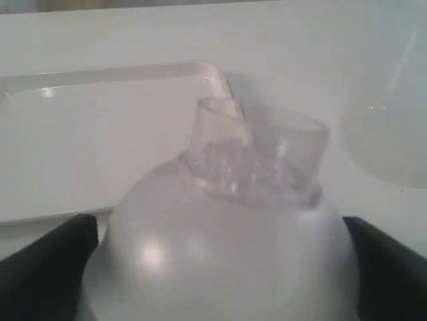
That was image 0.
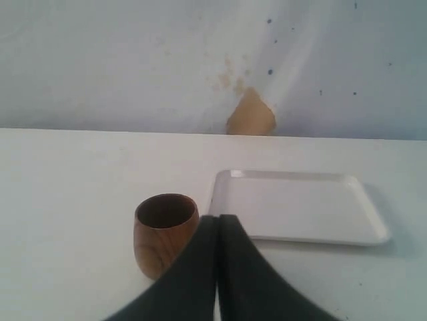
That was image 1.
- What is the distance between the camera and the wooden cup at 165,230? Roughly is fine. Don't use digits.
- thirty-two centimetres
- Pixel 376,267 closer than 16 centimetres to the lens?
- no
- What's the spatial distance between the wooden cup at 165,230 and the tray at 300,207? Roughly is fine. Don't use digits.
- twenty-four centimetres
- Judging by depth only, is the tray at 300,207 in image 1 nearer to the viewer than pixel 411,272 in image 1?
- no
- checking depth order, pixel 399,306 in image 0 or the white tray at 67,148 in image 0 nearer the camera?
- pixel 399,306 in image 0
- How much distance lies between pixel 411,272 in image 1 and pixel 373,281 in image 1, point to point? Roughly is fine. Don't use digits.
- five centimetres
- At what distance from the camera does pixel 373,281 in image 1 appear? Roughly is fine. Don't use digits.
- thirty-six centimetres
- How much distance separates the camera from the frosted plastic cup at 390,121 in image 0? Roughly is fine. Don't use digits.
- twenty-nine centimetres
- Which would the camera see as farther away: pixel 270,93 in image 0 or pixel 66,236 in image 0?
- pixel 270,93 in image 0
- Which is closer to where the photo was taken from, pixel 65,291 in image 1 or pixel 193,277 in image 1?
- pixel 193,277 in image 1
